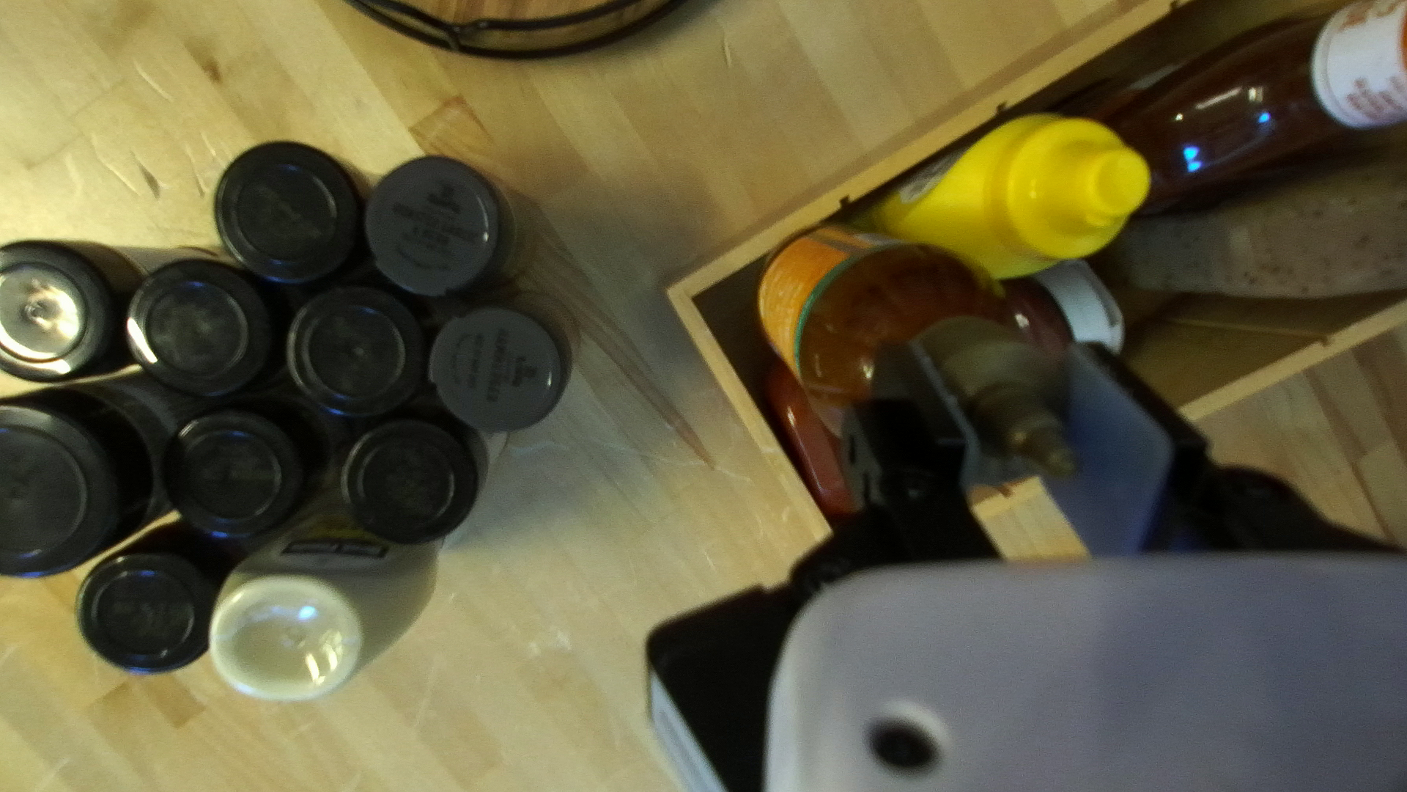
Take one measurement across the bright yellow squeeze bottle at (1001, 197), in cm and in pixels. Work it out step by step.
Actual size ≈ 4.5 cm
Endpoints: (969, 146), (1045, 267)
Size in the image = √((1045 - 969)² + (267 - 146)²) = 143 px
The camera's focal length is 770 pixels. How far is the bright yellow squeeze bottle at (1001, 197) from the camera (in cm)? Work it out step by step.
Depth = focal length · actual size / size in the image = 770 · 4.5 / 143 = 24.2 cm
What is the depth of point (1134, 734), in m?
0.068
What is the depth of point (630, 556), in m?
0.378
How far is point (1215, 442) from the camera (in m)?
0.402
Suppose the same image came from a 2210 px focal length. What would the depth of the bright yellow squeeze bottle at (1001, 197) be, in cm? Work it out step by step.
Depth = focal length · actual size / size in the image = 2210 · 4.5 / 143 = 69.5 cm
